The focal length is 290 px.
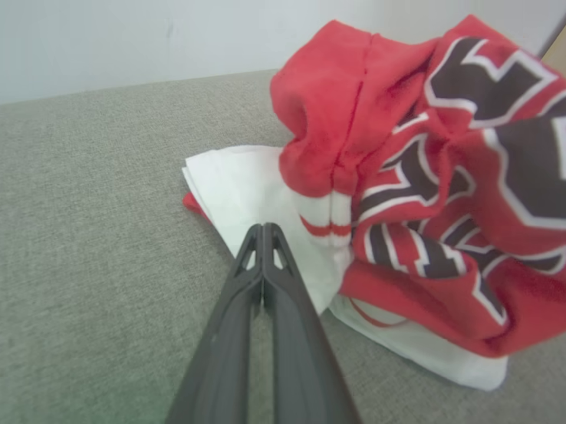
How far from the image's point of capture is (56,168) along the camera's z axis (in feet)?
0.504

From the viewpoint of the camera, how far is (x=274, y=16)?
45.0cm

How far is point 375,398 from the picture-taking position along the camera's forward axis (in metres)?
0.112

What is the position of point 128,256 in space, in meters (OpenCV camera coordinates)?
(-0.072, 0.021, 0.125)

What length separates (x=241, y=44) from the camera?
0.451 meters

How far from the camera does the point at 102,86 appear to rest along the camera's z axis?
37.5cm

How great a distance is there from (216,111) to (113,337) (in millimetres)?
191

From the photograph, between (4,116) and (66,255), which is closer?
(66,255)

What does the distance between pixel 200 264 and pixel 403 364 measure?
10.1cm

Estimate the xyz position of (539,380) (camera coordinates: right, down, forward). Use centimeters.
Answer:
(12.6, 8.3, 13.8)

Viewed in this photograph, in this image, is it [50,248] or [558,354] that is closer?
[50,248]

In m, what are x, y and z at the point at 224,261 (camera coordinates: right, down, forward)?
(-0.029, 0.024, 0.135)

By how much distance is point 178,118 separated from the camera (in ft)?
0.712

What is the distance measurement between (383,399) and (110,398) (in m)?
0.104

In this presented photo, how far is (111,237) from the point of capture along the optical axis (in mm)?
130

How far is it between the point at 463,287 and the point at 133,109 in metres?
0.241

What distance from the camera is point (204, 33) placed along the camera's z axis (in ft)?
1.341

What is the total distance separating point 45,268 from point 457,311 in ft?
0.530

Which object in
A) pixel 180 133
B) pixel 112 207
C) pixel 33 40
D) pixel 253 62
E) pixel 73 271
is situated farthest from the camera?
pixel 253 62

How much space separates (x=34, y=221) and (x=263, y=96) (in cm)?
21.5

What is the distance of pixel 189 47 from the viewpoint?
1.347 feet

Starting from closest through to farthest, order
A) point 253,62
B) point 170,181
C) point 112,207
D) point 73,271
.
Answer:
point 73,271, point 112,207, point 170,181, point 253,62

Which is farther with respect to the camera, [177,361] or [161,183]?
[161,183]
